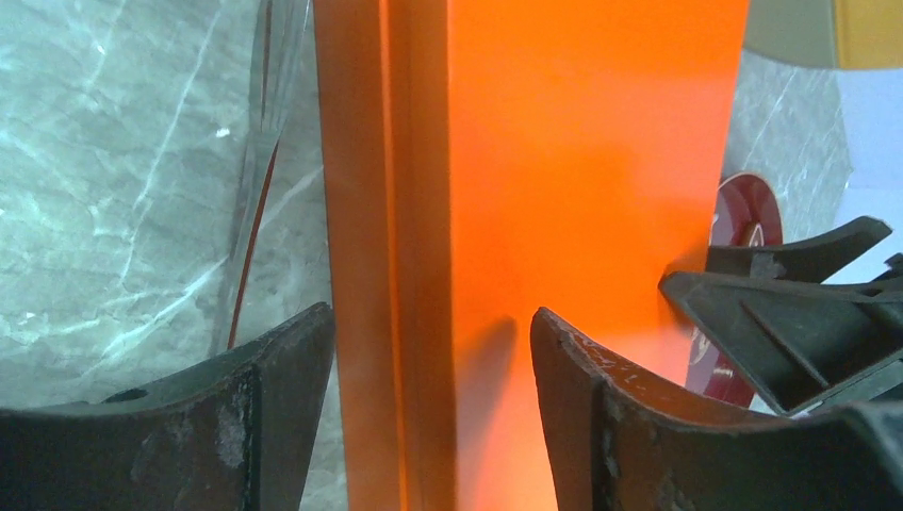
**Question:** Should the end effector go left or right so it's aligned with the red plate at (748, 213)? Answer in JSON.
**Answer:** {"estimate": "right"}

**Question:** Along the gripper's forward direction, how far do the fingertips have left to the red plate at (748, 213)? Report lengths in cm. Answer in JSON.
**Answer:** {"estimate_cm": 24.7}

